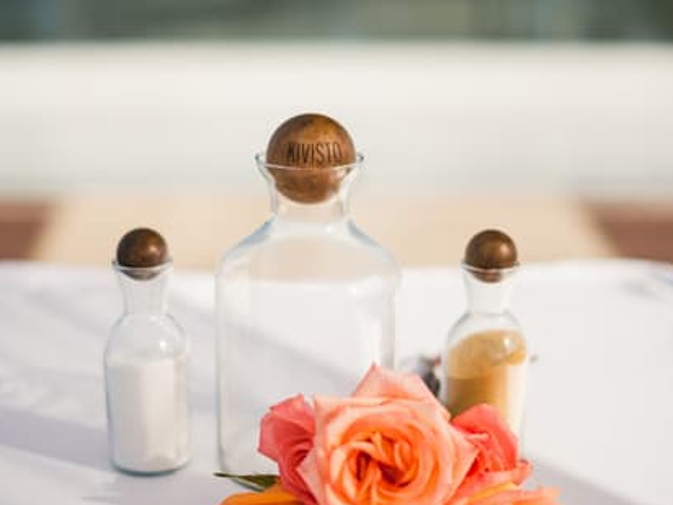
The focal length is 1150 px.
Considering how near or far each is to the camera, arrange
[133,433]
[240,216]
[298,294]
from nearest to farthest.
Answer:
[133,433]
[298,294]
[240,216]

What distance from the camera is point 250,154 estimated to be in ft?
12.4

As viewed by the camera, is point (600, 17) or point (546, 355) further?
point (600, 17)

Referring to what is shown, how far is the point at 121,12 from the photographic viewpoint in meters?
3.66

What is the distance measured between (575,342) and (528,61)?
2754 millimetres

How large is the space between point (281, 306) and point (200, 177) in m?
2.73

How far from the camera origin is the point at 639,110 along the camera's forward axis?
149 inches

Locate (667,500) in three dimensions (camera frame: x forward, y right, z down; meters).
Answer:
(0.80, 0.23, 0.17)

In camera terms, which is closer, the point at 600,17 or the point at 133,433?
the point at 133,433

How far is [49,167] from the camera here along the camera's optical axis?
12.1 ft

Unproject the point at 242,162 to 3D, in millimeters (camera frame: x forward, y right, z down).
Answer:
(3738, -306, -293)

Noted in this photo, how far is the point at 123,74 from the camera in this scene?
373 centimetres

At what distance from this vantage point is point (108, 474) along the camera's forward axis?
2.71ft

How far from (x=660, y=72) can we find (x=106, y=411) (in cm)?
323

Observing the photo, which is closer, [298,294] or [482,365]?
[482,365]

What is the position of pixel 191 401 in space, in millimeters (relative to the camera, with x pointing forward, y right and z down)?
(960, -121, 125)

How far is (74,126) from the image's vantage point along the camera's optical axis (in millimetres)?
3736

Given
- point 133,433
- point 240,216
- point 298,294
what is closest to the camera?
point 133,433

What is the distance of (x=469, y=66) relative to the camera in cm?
374

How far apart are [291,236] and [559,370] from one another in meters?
0.33

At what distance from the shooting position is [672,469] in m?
0.85

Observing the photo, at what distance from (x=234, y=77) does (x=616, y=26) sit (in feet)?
4.08

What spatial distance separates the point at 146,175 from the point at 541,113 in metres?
1.31
